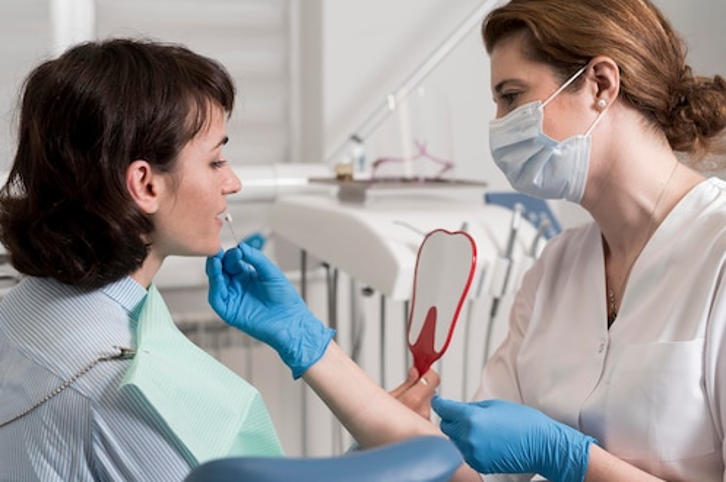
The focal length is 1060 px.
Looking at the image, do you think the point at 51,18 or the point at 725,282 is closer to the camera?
the point at 725,282

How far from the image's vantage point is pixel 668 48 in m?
1.38

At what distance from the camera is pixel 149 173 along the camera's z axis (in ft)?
3.82

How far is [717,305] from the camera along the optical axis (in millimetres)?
1240

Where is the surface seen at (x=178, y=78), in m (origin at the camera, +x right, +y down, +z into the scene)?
(-0.20, -0.18, 1.16)

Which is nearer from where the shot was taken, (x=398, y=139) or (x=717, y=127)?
(x=717, y=127)

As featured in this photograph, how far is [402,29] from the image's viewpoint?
2.76 meters

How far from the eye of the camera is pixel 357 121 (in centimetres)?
275

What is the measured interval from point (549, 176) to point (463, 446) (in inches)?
14.7

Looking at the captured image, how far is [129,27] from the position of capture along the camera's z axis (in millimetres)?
2690

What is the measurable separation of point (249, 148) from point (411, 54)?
1.63 ft

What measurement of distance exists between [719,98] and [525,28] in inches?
10.6

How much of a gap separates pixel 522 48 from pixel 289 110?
154 cm

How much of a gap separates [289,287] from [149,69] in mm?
373

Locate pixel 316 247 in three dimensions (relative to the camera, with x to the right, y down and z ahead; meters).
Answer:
(-0.10, 0.01, 2.21)

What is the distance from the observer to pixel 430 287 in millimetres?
1529

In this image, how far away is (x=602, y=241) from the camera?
1499mm

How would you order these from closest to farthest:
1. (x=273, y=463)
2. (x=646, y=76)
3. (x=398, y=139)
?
(x=273, y=463) → (x=646, y=76) → (x=398, y=139)

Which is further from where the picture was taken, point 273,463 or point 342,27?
point 342,27

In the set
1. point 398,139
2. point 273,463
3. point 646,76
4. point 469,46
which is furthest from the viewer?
point 469,46

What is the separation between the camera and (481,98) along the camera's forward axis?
2831mm

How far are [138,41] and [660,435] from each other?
2.51 feet

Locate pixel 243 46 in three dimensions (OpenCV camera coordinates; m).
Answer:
(-0.31, -0.51, 2.80)
